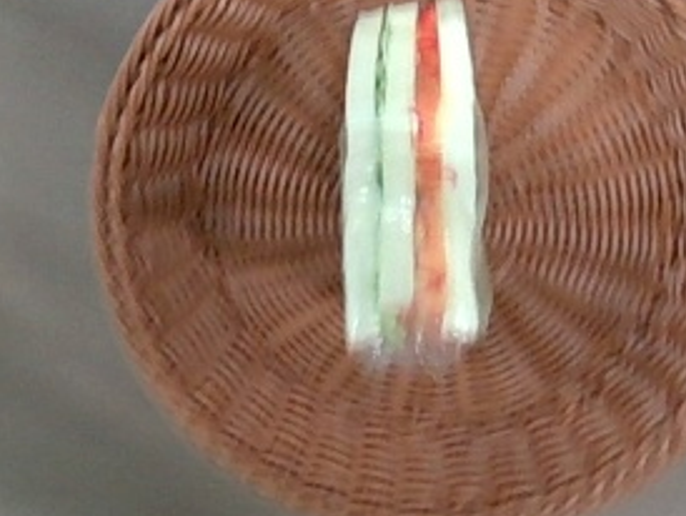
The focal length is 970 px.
### Could you tell me how far apart the point at x=394, y=46 and the point at x=476, y=111 really are? In millimeters, please.
Looks like 46 mm.

### How far off is the sandwich from whoever took this picture? In millimeters, please.
Somewhere near 358 mm.

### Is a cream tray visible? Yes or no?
no

### What's the 3D distance the point at x=416, y=53 to the point at x=659, y=226? In millimeters, please.
Just about 143 mm.

